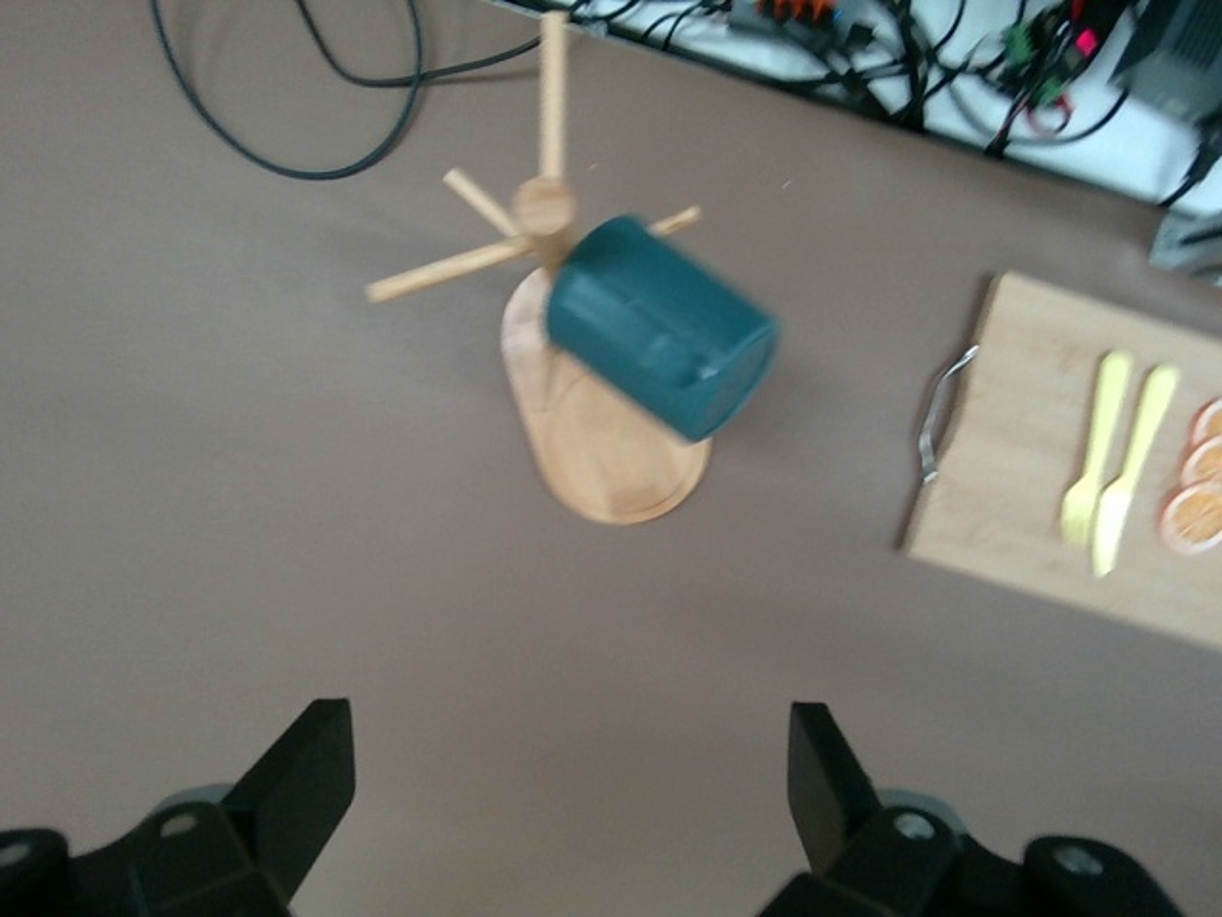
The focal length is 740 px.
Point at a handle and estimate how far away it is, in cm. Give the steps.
Location: (1117, 363)
Edges: (1091, 476), (1119, 349)
Apparent size = √((1119 - 1091)² + (476 - 349)²) = 130 px
Real size ≈ 10.4 cm
Distance = focal length · real size / apparent size = 740 · 10.4 / 130 = 59.2 cm
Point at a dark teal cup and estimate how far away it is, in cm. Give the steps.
Location: (638, 310)
Edges: (567, 262), (752, 394)
Apparent size = √((752 - 567)² + (394 - 262)²) = 227 px
Real size ≈ 11.3 cm
Distance = focal length · real size / apparent size = 740 · 11.3 / 227 = 36.8 cm
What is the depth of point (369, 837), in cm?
62.4
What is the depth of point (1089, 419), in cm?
59.7
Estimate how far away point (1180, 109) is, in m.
0.59
